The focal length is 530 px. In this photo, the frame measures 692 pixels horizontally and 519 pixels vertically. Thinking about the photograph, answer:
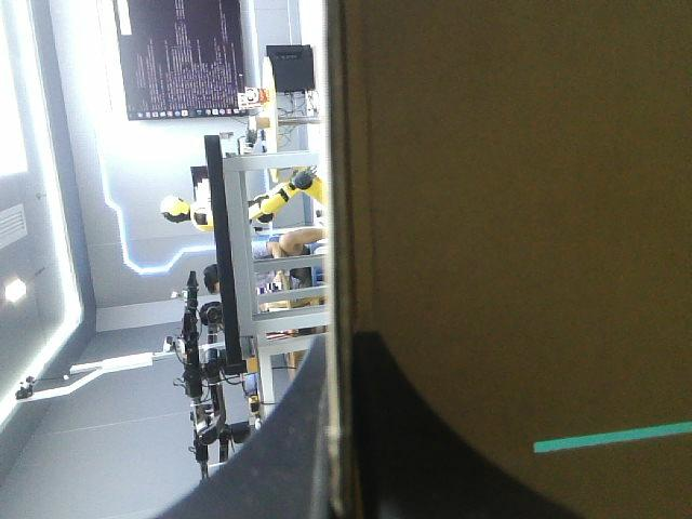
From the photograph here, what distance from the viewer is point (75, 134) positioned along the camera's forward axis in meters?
4.586

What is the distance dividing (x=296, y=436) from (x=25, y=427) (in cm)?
443.9

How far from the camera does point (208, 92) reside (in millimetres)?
4647

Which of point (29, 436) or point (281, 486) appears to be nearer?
point (281, 486)

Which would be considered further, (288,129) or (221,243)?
(288,129)

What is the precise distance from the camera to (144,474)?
3.396 metres

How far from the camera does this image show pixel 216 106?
4.685 m

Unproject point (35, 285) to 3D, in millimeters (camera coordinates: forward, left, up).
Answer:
(4247, 2410, -418)

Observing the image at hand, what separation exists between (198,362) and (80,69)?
3.662 metres

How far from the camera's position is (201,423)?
5.999ft

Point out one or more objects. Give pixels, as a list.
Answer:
- box [519,217]
- thin teal-green strip [611,437]

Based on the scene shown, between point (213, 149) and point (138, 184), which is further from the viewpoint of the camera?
point (138, 184)

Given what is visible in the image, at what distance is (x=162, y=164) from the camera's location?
4.749 m

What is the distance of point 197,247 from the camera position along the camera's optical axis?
4.967m

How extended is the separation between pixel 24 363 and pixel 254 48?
3095 millimetres

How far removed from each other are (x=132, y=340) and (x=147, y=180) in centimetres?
143.5

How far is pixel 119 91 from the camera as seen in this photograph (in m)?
4.547

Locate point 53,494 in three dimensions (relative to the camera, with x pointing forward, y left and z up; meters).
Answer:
(3.261, 1.741, -1.584)
